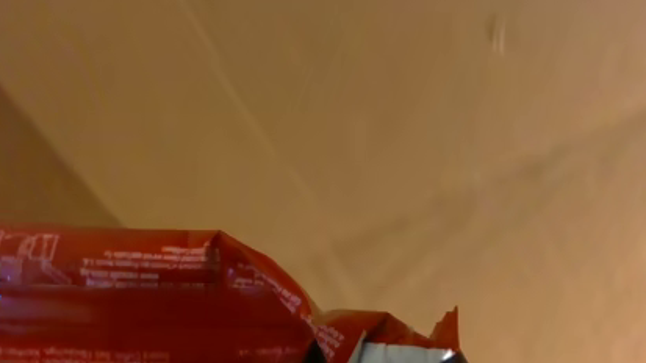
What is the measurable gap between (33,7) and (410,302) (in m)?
0.39

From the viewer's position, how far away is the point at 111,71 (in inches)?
16.37

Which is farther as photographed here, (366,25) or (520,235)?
(520,235)

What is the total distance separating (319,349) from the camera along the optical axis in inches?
3.41

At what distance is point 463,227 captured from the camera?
1.412 ft

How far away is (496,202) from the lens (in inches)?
16.33

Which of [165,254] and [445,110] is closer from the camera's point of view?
[165,254]

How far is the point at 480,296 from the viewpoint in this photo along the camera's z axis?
1.511 ft

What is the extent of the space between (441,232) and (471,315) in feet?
0.32

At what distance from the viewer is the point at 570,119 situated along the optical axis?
375mm

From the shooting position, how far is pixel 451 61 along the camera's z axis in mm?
368

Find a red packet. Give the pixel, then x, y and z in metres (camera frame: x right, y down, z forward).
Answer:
(82,305), at (-0.042, 0.022, 0.093)

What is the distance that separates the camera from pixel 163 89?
1.364ft

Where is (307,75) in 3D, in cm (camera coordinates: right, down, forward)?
(-1.0, -8.0, 39.1)

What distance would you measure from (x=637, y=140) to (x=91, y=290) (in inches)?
15.93

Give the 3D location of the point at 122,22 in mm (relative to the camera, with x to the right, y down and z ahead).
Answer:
(-147, -118, 395)

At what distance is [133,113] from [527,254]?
1.167 feet

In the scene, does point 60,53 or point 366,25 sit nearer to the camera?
point 366,25
